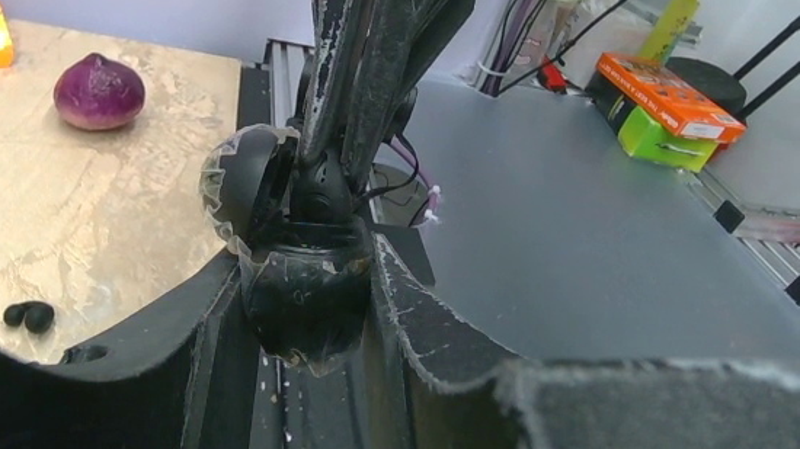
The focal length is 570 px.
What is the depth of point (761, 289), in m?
0.556
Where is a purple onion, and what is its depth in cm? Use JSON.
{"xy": [99, 92], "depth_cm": 48.0}
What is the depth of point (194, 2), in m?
0.694
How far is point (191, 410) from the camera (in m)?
0.067
